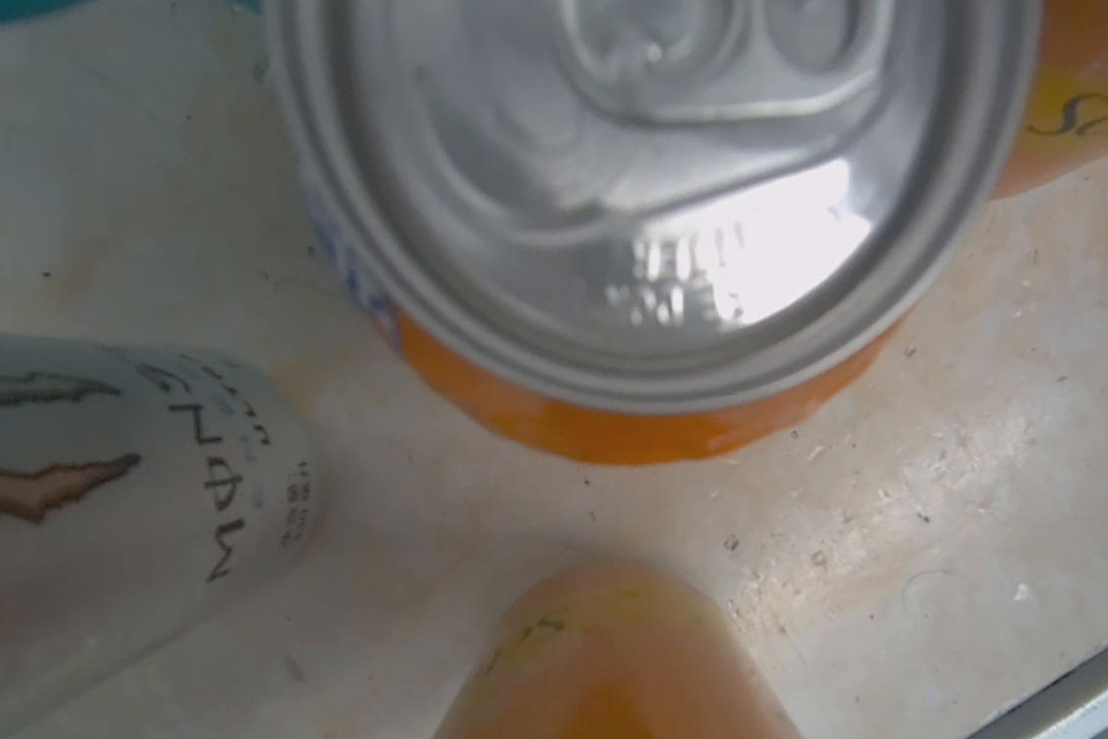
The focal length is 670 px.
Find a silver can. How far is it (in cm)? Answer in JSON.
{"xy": [651, 64], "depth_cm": 4.6}
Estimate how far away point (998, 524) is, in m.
0.167
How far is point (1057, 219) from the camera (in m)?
0.159
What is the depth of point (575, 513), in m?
0.164
